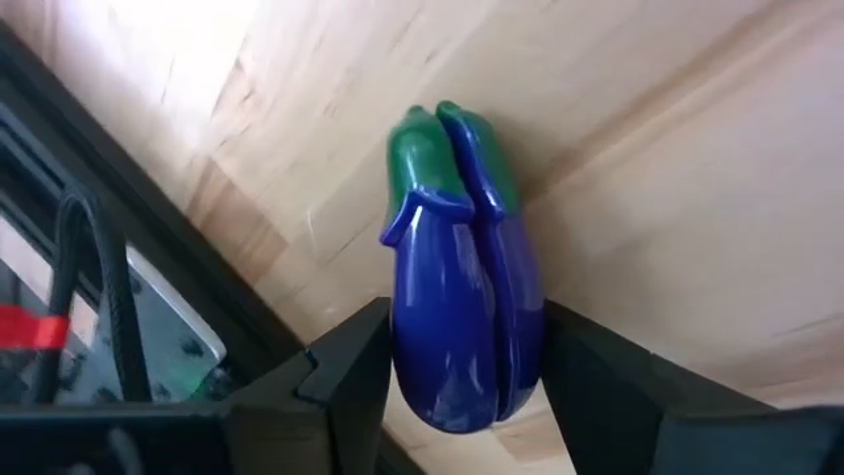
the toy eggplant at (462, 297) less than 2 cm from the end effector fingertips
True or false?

false

